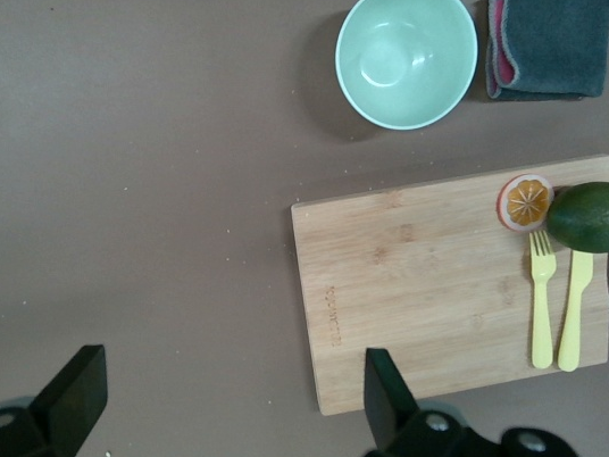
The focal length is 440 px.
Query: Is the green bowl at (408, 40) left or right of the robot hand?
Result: right
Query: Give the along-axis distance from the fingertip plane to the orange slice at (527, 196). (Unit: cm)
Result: 27.0 cm
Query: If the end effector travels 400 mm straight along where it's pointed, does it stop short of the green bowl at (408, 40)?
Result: no
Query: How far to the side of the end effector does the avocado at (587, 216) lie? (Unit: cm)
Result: right by 29.9 cm
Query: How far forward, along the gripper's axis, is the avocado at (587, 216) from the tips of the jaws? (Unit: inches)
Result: 8.9 in
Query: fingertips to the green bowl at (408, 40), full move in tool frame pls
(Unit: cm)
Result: right by 13.9 cm, up by 17.4 cm, forward by 25.1 cm
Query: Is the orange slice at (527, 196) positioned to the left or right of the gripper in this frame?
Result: right
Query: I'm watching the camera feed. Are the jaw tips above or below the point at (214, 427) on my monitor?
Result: above
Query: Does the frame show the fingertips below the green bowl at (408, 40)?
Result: yes
